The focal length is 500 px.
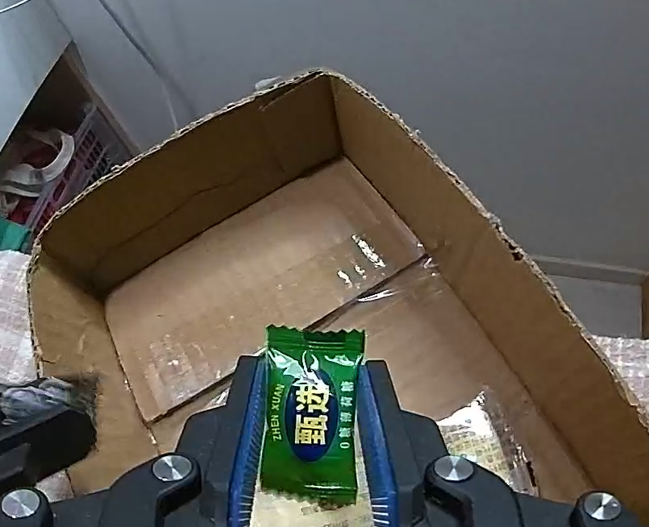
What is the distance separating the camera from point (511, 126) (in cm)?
59.9

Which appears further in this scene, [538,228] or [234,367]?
[538,228]

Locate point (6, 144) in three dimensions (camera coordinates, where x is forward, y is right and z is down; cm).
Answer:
(67.2, -51.5, -19.0)

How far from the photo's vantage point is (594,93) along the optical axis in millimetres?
506

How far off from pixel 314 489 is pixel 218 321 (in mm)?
131

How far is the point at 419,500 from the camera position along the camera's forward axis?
0.074 metres

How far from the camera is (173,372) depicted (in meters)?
0.220

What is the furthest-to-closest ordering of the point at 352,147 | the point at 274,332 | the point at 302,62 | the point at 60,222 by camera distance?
the point at 302,62 → the point at 352,147 → the point at 60,222 → the point at 274,332

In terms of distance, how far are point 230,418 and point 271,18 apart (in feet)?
1.763

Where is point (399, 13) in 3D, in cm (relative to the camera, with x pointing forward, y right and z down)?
(48.4, 8.3, -26.9)

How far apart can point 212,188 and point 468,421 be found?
160mm

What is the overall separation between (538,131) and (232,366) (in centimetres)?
53.9

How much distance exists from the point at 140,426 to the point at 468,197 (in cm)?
17.1

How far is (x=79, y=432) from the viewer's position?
0.121 meters

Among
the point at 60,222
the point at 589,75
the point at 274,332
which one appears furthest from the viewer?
the point at 589,75

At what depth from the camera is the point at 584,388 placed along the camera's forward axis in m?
0.152

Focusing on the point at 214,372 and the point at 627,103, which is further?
the point at 627,103

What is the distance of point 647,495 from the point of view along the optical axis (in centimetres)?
13.2

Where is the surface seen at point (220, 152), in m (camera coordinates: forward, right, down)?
(0.226, -0.049, -0.052)

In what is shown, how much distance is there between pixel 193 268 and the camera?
244 millimetres

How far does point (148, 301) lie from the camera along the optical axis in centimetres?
24.0

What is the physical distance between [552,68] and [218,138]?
0.446 metres

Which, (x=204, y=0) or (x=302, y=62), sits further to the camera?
(x=302, y=62)
